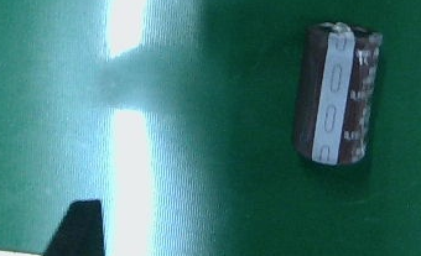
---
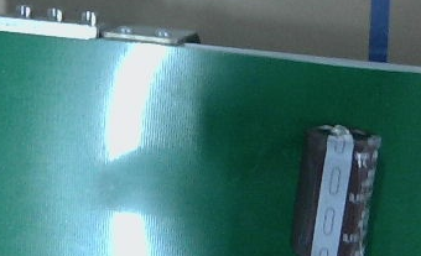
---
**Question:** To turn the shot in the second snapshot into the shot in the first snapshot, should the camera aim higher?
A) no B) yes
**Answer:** A) no

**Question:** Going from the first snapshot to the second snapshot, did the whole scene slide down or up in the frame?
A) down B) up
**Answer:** A) down

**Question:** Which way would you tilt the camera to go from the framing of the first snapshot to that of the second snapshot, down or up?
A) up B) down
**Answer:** A) up

